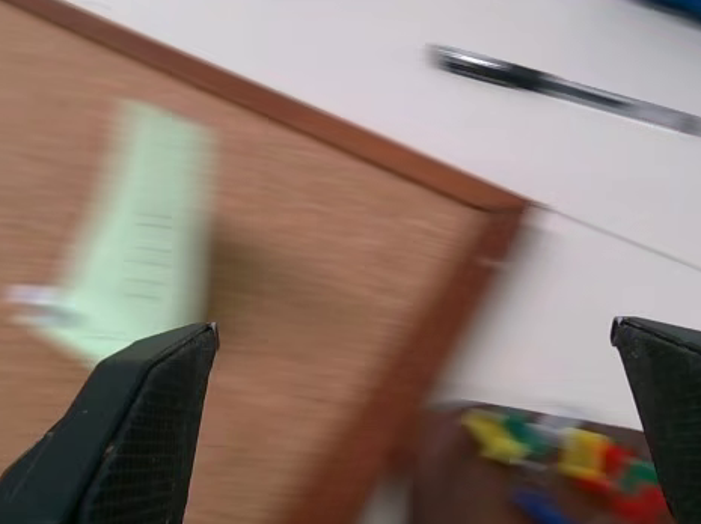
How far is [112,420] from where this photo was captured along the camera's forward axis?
0.216ft

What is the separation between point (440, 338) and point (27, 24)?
0.814ft

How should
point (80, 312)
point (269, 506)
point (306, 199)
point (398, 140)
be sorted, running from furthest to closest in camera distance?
point (398, 140) > point (306, 199) > point (80, 312) > point (269, 506)

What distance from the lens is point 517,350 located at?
0.187m

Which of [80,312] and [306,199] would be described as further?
[306,199]

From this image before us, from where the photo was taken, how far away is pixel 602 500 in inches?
5.89

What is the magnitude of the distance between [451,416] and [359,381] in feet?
0.089

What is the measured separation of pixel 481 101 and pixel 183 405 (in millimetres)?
237

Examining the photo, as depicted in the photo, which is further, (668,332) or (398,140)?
(398,140)

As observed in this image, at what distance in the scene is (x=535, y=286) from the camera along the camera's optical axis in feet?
0.678

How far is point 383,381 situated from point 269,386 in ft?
0.106

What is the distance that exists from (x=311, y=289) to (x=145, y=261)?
53 millimetres

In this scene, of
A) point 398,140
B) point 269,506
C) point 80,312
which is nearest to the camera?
point 269,506

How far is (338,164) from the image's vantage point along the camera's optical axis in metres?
0.234

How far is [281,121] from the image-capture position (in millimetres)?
249

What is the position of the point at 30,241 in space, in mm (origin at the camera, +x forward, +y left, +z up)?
(189, 102, 6)

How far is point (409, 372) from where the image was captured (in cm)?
16.9

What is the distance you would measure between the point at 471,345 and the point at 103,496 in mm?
139

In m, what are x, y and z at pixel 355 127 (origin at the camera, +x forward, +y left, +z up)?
(0.249, -0.002, 0.056)

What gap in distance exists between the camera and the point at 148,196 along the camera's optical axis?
0.180m

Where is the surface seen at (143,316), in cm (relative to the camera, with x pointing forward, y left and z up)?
(17.2, 6.0, -1.6)

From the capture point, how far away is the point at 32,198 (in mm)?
202

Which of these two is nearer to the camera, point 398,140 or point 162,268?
point 162,268
